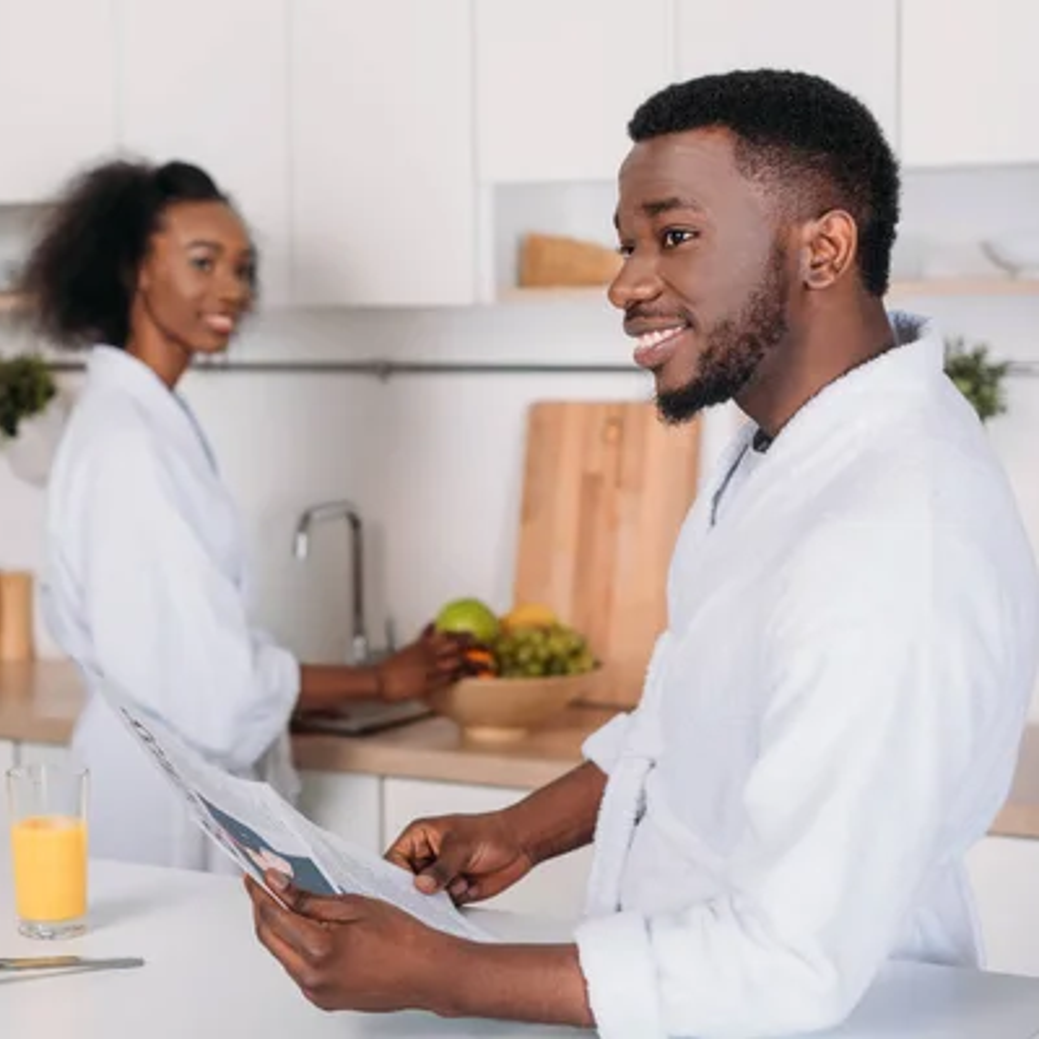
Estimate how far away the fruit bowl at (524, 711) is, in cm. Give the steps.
Edge pixels: (435, 704), (578, 696)
Actual size ≈ 21.0 cm
Apparent size = √((578 - 435)² + (704 - 696)²) = 143 px
Focal length ≈ 2400 px
Distance = focal length × actual size / apparent size = 2400 × 21.0 / 143 = 352.4 cm
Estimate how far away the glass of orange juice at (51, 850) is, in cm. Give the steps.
Edge pixels: (46, 763), (46, 939)
Actual size ≈ 15.9 cm
Apparent size = 939 - 763 = 176 px
Distance = focal length × actual size / apparent size = 2400 × 15.9 / 176 = 216.8 cm
